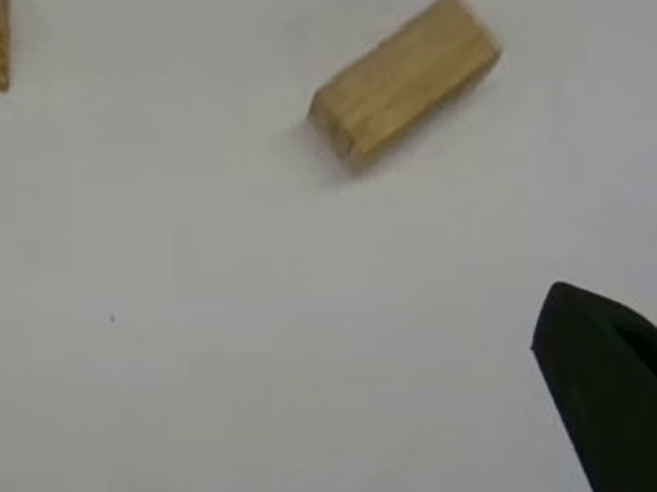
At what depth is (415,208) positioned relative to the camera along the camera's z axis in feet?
1.347

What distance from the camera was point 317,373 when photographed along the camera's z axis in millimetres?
395

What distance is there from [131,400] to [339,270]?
0.302ft

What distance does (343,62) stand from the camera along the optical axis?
0.418m

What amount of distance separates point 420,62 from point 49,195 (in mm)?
143

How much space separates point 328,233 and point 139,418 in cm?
10.0

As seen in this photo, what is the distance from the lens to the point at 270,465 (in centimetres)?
38.7

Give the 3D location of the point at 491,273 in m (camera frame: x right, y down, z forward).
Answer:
(0.057, 0.011, 0.409)

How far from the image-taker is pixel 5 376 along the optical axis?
38.1cm

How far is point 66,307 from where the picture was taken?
0.389 m

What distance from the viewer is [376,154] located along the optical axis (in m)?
0.412

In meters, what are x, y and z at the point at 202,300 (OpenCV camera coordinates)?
(-0.048, 0.021, 0.395)

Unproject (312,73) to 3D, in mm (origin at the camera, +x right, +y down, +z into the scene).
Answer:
(-9, -65, 416)

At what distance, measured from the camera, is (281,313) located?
39.8 centimetres

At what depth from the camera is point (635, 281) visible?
1.361ft

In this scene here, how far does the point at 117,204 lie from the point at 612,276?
0.184m
